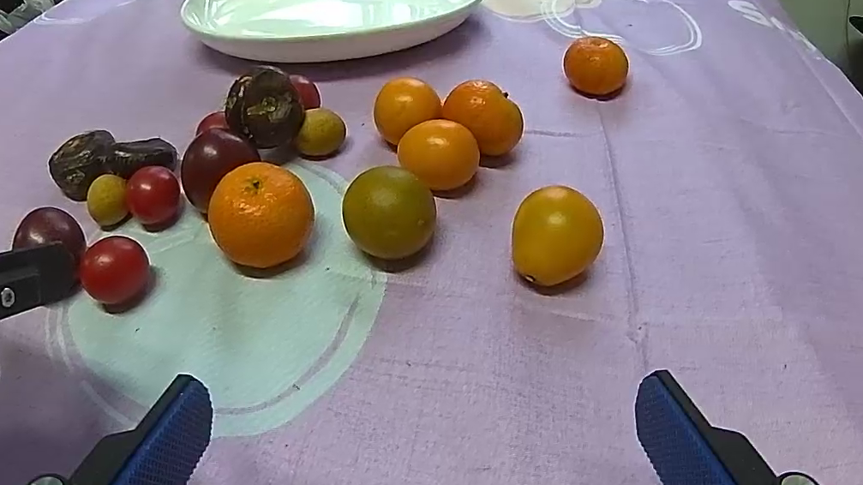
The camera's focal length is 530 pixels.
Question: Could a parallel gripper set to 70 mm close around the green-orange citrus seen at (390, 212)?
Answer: yes

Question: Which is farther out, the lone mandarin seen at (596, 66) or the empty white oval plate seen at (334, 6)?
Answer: the empty white oval plate

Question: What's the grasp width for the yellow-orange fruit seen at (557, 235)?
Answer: 37 mm

